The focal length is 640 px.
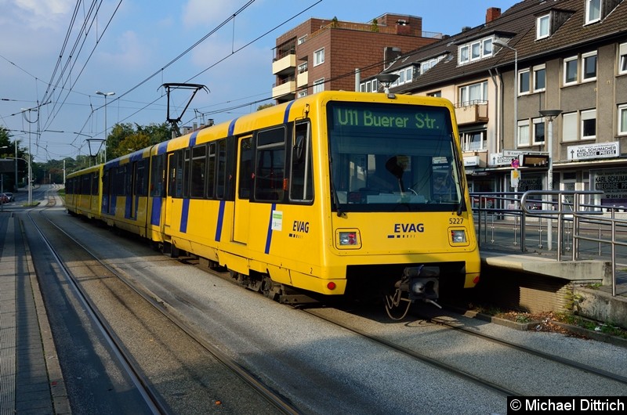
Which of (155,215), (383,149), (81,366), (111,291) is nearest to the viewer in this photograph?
(81,366)

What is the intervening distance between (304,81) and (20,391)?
158 feet

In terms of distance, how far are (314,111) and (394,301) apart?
2.60 metres

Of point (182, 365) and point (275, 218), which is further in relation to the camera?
point (275, 218)

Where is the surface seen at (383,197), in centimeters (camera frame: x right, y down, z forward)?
(86, -12, 792)

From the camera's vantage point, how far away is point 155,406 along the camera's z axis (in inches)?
207

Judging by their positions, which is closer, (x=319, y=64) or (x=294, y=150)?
(x=294, y=150)

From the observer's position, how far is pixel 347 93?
26.7ft

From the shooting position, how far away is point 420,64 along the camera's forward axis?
143 feet

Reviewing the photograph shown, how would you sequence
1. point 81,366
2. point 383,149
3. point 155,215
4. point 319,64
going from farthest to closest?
point 319,64 → point 155,215 → point 383,149 → point 81,366

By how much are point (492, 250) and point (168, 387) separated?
588 centimetres

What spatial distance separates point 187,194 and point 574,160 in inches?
893

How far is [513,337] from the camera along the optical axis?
753cm

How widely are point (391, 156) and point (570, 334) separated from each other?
3.01m

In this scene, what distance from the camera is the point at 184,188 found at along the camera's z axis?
13.8 metres

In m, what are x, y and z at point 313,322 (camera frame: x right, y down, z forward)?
(-0.01, 1.51, 8.38)

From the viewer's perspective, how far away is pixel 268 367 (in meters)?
6.38

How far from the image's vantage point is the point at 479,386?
5680 millimetres

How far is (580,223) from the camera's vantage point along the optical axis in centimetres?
902

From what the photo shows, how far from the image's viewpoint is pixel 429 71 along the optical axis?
41719 millimetres

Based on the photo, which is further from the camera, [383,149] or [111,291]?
[111,291]

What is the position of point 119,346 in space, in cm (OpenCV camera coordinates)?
(-218, 157, 724)

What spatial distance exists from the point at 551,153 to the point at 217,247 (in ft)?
23.3
